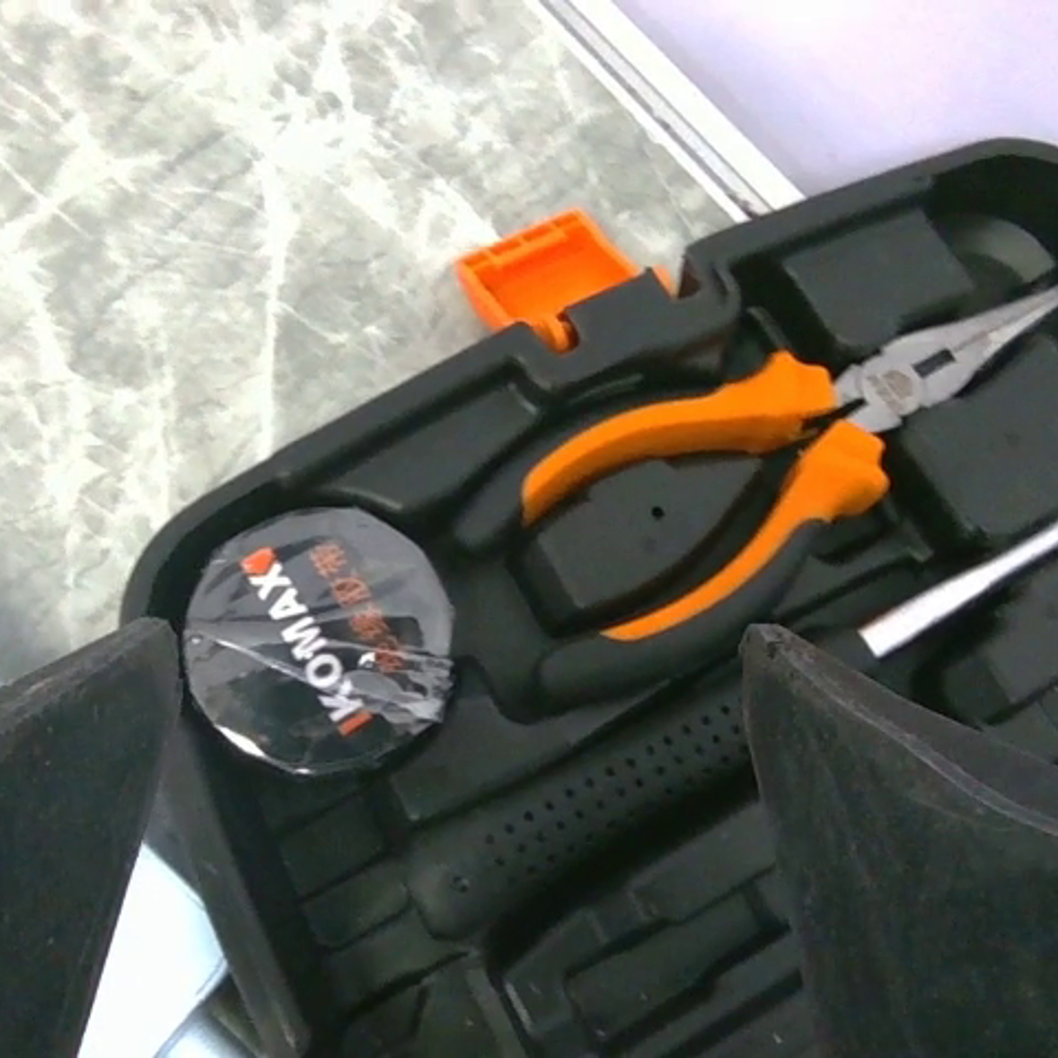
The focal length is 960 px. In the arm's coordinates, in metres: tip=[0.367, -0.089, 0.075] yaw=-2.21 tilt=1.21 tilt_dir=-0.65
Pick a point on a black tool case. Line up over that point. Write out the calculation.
Black tool case: at (953, 662)
Where the gripper would land: (462, 694)
Error right in the picture ≈ 0.103 m
Error up in the picture ≈ 0.007 m
Picture right, in the arm's axes = (cos(yaw), sin(yaw)) = (cos(-2.21), sin(-2.21)) = (-0.597, -0.803)
Picture up, in the arm's axes = (-sin(yaw), cos(yaw)) = (0.803, -0.597)
Move = error right × picture right + error up × picture up = 0.103 × (-0.597, -0.803) + 0.007 × (0.803, -0.597) = (-0.056, -0.087) m
Goal = tip + move = (0.367, -0.089) + (-0.056, -0.087) = (0.311, -0.176) m
Distance to move = √((-0.056)² + (-0.087)²) = 0.103 m
Lined up before the move (within 0.02 m)? 0.103 ≥ 0.02, so no
